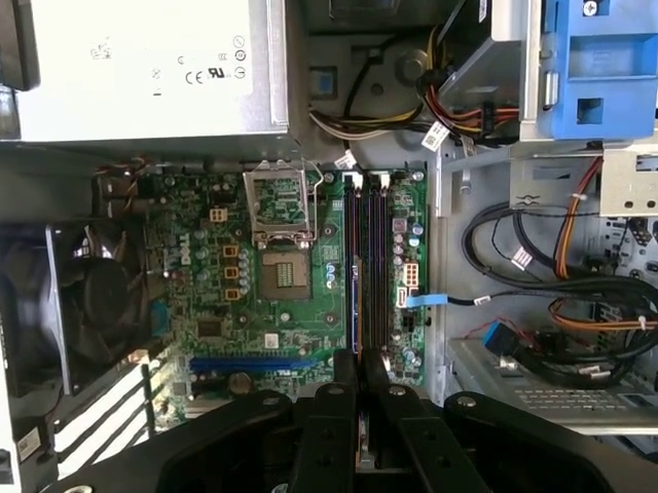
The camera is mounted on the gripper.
[request] i need the depth for the power supply at pixel (145, 68)
[reply] ~18.6 centimetres.
[request] How far away from the viewer does pixel (98, 26) sit?
[reply] ~18.4 centimetres.
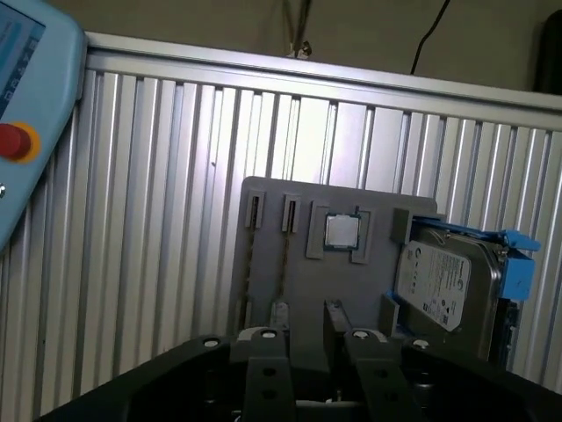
[request] i need the depth for the gray holder at pixel (361, 291)
[reply] ~36.8 centimetres.
[request] How far away from the viewer does pixel (520, 122) sit?
[reply] ~37.0 centimetres.
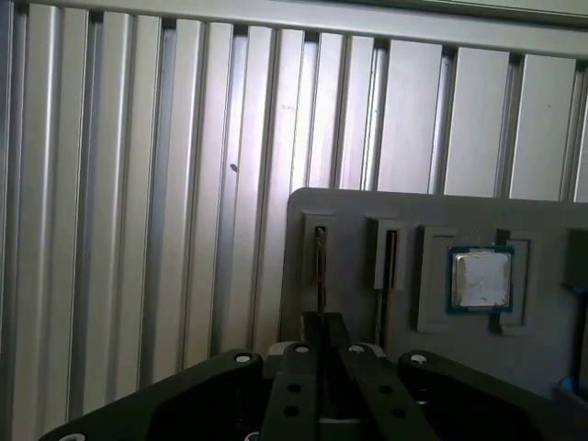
[request] i need the depth for the grey plastic tray at pixel (349, 207)
[reply] ~19.9 centimetres.
[request] How far away from the viewer does pixel (256, 343) sit?
[reply] ~21.1 centimetres.
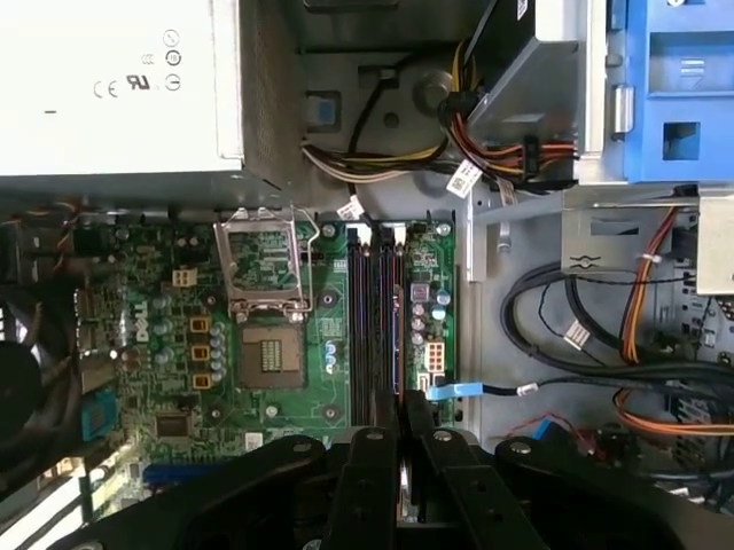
[request] i need the depth for pixel (617, 334)
[reply] ~30.0 centimetres.
[request] How far away from the viewer does the open processor socket at pixel (271, 350) sit?
[reply] ~29.1 centimetres.
